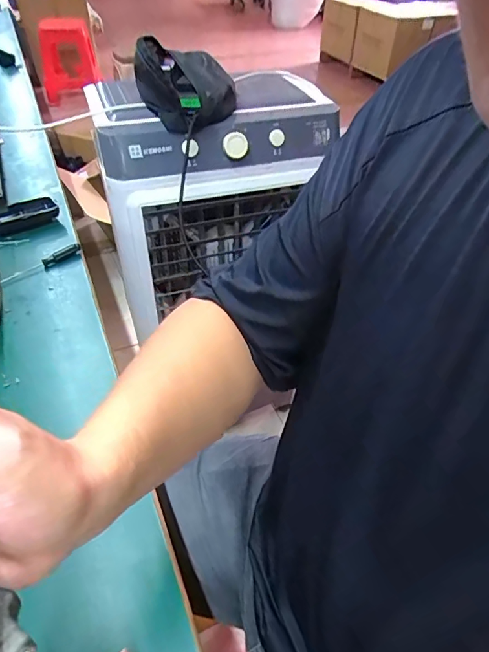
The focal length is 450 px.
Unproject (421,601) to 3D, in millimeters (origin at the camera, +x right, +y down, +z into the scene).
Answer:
(100, 155, 252)

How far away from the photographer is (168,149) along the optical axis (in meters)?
0.693

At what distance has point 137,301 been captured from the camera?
0.901m

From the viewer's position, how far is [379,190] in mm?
261

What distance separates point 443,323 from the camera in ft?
0.712

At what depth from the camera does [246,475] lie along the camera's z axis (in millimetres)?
550

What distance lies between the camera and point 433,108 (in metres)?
0.244

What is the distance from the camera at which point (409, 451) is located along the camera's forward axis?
0.239 meters

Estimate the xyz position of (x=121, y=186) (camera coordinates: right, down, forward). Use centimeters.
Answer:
(-19.0, -21.6, 69.1)

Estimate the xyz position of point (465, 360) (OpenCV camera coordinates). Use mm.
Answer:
(103, 16, 209)

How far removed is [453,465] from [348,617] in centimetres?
17.4

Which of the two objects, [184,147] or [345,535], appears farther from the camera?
[184,147]

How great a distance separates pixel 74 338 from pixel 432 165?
45.5cm

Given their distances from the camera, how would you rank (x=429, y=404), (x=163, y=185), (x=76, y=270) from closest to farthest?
(x=429, y=404), (x=76, y=270), (x=163, y=185)

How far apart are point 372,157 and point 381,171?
0.040 ft

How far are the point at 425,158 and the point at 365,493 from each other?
19.8 centimetres

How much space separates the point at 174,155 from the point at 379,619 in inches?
25.28

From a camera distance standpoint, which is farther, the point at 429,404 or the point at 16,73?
the point at 16,73

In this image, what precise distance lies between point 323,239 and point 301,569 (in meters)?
0.268

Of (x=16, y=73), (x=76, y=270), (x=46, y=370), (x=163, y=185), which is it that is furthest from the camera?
(x=16, y=73)

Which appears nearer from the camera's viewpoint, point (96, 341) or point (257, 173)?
point (96, 341)

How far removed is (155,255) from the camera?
2.608 feet

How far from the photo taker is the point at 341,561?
311mm
